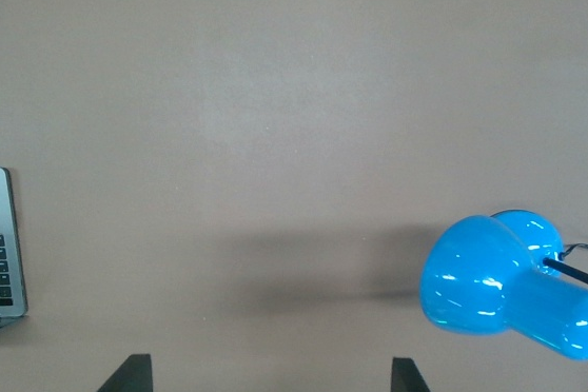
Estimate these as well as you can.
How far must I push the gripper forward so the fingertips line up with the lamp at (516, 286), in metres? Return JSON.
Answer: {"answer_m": 0.163}
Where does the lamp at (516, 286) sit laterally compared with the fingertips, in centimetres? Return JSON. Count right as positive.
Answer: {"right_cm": 18.6}
